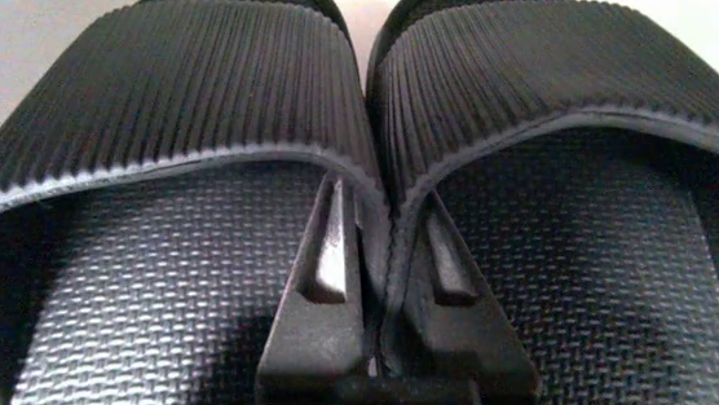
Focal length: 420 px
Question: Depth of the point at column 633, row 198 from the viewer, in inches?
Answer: around 7.0 inches

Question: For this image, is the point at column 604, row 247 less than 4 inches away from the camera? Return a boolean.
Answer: false

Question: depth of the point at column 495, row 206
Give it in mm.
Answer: around 174 millimeters

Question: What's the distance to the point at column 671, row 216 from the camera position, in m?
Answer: around 0.176 meters

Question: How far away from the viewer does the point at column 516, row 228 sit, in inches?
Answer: around 6.8 inches

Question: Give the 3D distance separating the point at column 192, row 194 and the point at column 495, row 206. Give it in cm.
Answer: around 12.2 centimeters

